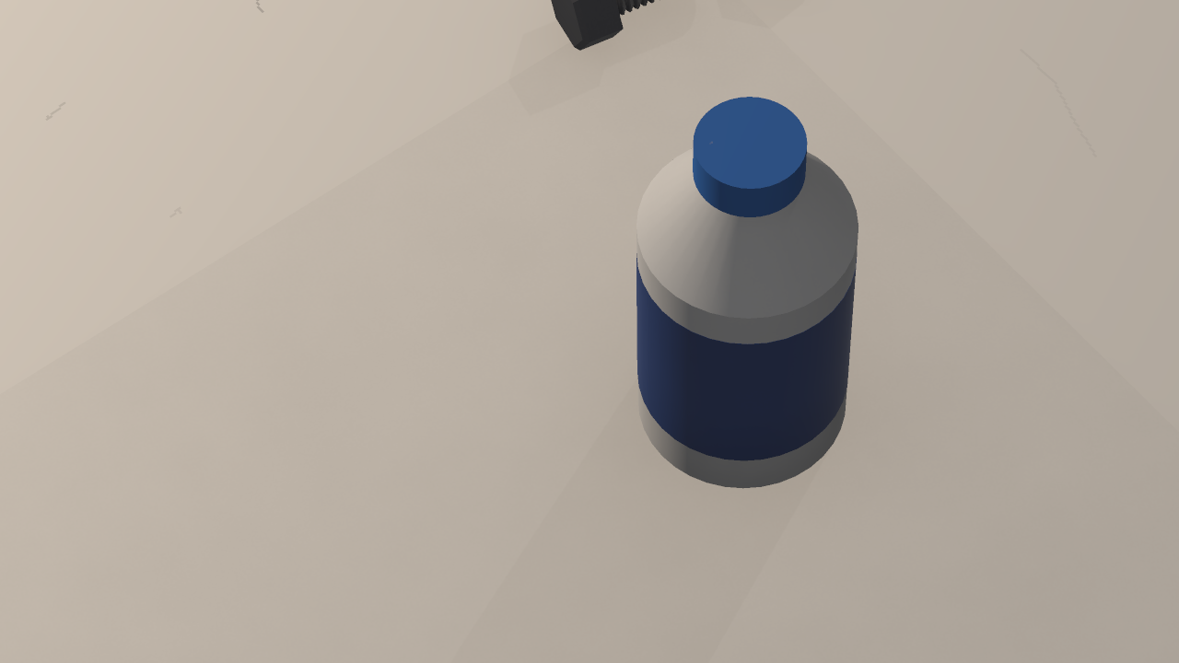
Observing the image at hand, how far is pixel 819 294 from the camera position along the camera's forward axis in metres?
1.07

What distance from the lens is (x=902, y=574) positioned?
112.5 cm

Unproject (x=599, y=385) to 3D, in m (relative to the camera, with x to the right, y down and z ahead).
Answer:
(0.003, 0.016, 1.162)

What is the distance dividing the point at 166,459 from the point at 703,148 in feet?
0.65

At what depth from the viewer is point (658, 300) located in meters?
1.08

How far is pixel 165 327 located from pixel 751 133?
212 millimetres

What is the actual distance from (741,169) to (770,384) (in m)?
0.07

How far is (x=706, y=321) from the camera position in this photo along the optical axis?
107.5 cm

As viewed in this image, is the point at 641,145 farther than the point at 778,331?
Yes

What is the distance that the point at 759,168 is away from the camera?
3.441ft

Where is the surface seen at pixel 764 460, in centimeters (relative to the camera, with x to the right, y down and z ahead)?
(4.9, 3.6, 113.0)

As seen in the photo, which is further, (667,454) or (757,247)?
(667,454)

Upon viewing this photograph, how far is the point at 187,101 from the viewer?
4.006 feet

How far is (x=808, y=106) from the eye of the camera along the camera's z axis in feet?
3.99

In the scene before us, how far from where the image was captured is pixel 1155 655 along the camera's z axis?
3.641 feet

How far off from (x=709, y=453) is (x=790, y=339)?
0.06 m

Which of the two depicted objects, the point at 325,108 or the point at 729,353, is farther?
the point at 325,108

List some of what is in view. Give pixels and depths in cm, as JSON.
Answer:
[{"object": "bottle", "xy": [744, 299], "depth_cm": 106.7}]
